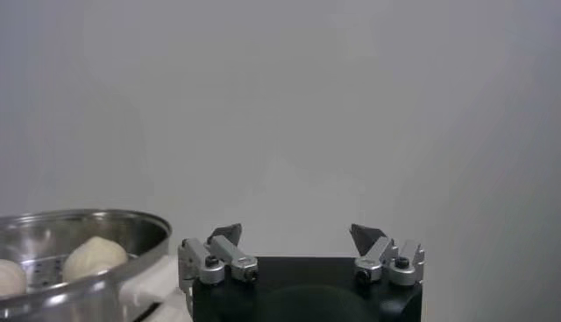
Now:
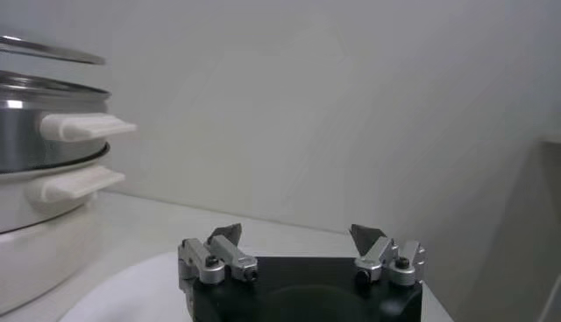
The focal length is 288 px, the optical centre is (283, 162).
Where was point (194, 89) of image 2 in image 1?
[241, 189]
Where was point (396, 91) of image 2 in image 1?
[445, 169]
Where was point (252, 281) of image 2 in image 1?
on the gripper
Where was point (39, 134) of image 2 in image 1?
[117, 304]
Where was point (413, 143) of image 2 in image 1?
[474, 220]
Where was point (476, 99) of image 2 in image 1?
[540, 167]
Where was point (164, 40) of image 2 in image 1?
[211, 148]
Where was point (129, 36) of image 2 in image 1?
[180, 149]
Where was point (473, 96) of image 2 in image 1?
[536, 165]
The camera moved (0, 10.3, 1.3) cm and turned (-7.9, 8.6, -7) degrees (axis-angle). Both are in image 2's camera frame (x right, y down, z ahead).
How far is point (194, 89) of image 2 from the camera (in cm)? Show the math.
Same point in image 1: (241, 189)
Lens distortion: small
Without the rotation = (241, 189) rotated by (7.9, -8.6, 7) degrees = (195, 141)
Disparity in y = 141 - 89 = 52 px
Pixels from centre = 141 - 162 = -21 px
Depth = (focal length × move down - pixels from centre × move ahead) / disparity = (288 × 10.3 - (-21) × 1.3) / 52 = (2966.4 - (-27.3)) / 52 = 2993.7 / 52 = 57.6 cm
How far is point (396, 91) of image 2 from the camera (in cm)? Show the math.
Same point in image 1: (445, 169)
Lens distortion: small
Without the rotation = (445, 169) rotated by (7.9, -8.6, 7) degrees = (393, 146)
Disparity in y = 146 - 91 = 55 px
Pixels from centre = 146 - 162 = -16 px
Depth = (focal length × move down - pixels from centre × move ahead) / disparity = (288 × 10.3 - (-16) × 1.3) / 55 = (2966.4 - (-20.8)) / 55 = 2987.2 / 55 = 54.3 cm
